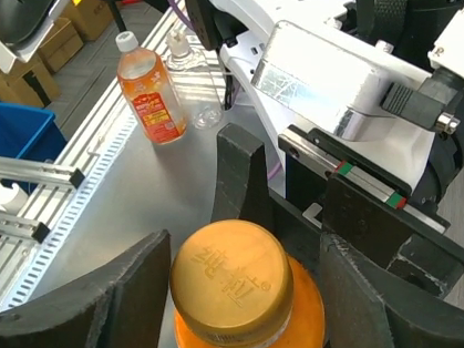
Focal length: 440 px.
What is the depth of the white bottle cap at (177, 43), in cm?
65.2
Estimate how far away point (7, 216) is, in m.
0.74
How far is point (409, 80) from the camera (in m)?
0.13
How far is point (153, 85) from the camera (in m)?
0.69
